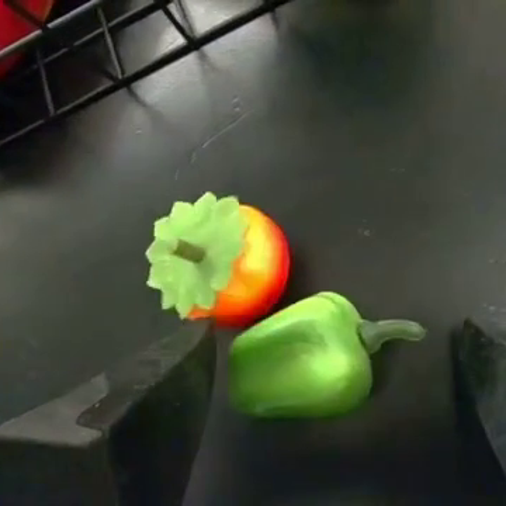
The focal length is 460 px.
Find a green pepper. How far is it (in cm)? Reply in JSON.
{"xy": [302, 359], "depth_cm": 9.8}
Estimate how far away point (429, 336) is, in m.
0.12
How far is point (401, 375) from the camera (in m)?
0.12
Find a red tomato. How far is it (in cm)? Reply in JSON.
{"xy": [246, 267], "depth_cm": 10.6}
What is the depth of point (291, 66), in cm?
14.6
